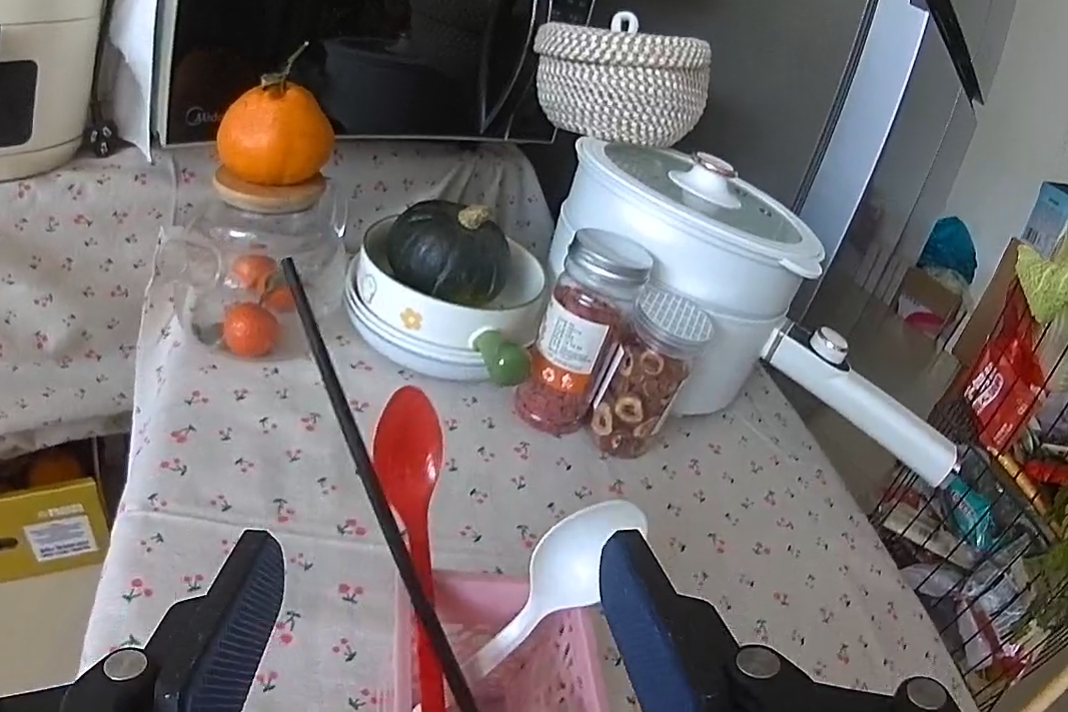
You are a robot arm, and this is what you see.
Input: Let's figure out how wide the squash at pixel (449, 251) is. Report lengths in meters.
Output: 0.098 m
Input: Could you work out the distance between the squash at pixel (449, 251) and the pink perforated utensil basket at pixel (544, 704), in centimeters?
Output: They're about 32.2 cm apart.
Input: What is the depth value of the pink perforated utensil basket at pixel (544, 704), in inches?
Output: Depth: 9.3 in.
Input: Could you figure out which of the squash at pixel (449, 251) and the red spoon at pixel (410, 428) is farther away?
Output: The squash is deeper.
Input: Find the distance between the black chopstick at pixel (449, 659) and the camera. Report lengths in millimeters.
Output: 220 mm.
